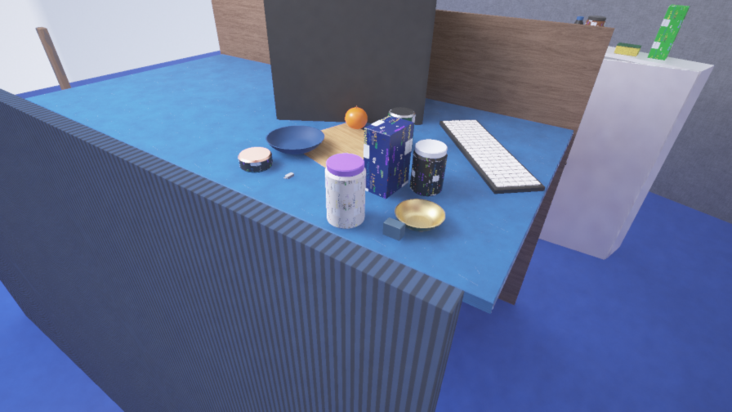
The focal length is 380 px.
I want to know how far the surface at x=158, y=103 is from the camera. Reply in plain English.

The depth is 136.5 centimeters.

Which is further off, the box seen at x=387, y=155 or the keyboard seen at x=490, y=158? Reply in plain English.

I think the keyboard.

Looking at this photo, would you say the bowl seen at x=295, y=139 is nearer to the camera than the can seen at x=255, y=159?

no

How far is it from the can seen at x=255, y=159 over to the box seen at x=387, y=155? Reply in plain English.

It's about 35.1 centimeters.

